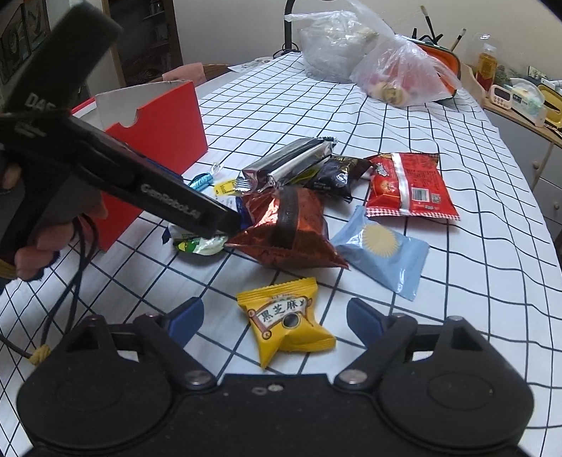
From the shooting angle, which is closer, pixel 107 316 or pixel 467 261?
pixel 107 316

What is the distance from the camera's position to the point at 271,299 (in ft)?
0.565

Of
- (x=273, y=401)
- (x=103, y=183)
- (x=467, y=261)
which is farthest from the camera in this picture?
(x=467, y=261)

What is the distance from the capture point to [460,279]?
0.627ft

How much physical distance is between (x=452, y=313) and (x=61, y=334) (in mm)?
340

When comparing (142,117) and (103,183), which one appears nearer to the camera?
(103,183)

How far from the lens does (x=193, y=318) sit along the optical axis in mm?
114

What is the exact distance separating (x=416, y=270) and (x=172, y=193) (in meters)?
0.193

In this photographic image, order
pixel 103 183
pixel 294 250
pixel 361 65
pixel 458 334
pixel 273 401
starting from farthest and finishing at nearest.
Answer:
pixel 361 65 > pixel 294 250 > pixel 103 183 > pixel 458 334 > pixel 273 401

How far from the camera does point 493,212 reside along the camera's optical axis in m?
0.241

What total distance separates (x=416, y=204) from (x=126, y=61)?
150.57 inches

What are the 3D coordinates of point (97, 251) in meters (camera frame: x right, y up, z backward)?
(-0.199, -0.022, -0.235)

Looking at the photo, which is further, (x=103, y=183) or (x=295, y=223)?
(x=295, y=223)

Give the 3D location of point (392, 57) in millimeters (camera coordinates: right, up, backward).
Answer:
(230, 355, -425)

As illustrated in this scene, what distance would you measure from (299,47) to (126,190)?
3.340ft

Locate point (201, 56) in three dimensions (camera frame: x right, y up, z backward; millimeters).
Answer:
(-378, 839, -1047)

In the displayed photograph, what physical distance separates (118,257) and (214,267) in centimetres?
10.7

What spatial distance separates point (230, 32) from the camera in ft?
3.022

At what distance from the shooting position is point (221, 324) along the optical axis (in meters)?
0.181

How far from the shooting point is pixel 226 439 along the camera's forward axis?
3.6 cm

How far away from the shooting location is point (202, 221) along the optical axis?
15.5 cm

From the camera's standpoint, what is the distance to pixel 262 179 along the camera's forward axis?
9.75 inches

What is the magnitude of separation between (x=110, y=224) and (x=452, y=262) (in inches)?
13.34
